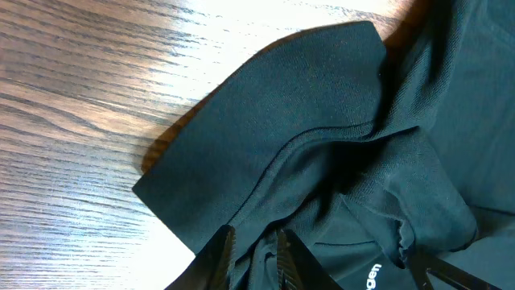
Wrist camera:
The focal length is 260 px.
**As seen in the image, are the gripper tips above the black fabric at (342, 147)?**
no

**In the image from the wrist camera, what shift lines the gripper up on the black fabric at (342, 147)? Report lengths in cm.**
right by 5.2 centimeters and up by 0.1 centimeters

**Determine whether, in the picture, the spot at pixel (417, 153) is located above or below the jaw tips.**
above

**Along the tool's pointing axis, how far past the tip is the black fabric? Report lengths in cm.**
7.2 centimeters

